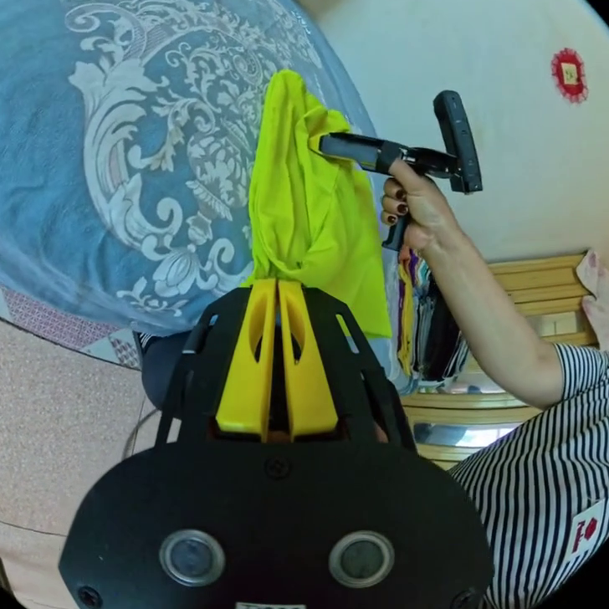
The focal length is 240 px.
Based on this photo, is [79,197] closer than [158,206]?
Yes

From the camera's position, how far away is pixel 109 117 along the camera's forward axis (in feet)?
0.355

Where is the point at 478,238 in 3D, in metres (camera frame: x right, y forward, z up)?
(1.690, 1.884, 0.594)

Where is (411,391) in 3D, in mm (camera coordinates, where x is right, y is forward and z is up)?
(971, 1932, -773)

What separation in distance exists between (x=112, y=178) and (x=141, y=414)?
0.979 metres

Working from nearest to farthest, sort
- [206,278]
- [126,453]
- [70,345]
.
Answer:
[206,278] → [70,345] → [126,453]

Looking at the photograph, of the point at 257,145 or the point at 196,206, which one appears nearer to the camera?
the point at 196,206

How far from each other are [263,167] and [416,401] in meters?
2.474

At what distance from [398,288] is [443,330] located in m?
0.675

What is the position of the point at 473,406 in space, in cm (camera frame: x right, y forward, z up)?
(161.7, 180.4, -96.4)

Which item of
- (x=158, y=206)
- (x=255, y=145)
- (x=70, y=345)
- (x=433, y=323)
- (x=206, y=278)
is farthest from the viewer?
(x=433, y=323)

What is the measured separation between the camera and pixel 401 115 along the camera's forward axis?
1.042 metres

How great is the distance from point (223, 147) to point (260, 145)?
6.6 cm

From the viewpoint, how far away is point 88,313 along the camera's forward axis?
0.241m

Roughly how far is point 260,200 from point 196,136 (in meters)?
0.103

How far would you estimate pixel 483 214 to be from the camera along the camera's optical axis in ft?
5.228

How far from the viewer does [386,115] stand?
3.487 feet

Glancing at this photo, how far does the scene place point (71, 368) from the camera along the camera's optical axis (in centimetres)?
52.7

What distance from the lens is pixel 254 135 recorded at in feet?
0.920

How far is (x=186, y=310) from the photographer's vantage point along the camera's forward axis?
0.235 meters

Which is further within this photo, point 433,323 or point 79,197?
point 433,323

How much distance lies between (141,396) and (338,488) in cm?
102.3

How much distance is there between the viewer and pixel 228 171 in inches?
9.23
